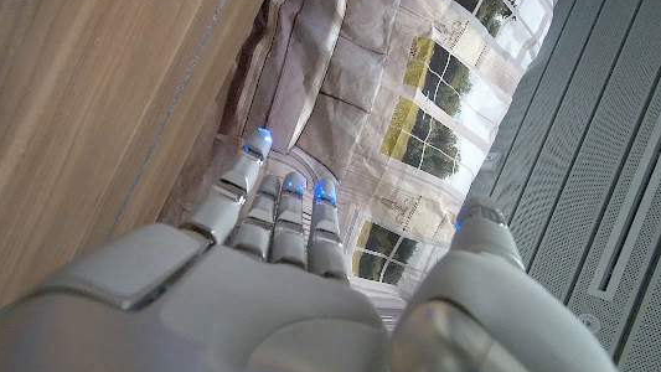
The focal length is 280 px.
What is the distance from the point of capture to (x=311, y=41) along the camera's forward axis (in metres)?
0.746

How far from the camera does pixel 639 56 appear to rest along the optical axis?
4.721ft

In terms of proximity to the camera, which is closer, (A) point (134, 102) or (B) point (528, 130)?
(A) point (134, 102)

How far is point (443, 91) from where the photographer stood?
0.844 metres

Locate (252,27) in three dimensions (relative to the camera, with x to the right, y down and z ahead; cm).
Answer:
(-20.4, -37.7, 72.7)

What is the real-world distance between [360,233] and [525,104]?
66.78 inches

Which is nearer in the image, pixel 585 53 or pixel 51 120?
pixel 51 120

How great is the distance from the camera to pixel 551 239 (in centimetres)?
136.4

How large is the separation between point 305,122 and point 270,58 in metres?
0.169

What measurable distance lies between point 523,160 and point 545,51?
801 mm

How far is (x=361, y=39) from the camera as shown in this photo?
0.806 metres

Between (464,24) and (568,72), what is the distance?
1.315 metres

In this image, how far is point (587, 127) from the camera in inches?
58.67

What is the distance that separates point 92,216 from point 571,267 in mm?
1646

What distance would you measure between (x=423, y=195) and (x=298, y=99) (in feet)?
1.397

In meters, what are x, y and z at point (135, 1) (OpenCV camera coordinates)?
(-0.182, -0.159, 0.258)

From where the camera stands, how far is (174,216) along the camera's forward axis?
0.679m

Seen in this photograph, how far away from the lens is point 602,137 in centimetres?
140.3

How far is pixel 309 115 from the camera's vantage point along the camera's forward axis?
30.26 inches

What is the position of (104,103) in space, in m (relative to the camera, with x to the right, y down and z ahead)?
(-0.230, -0.077, 0.276)

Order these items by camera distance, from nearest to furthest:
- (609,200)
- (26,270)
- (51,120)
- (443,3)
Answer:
(51,120)
(26,270)
(443,3)
(609,200)

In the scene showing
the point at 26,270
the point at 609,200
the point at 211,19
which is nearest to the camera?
the point at 26,270

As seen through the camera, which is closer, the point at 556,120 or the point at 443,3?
the point at 443,3
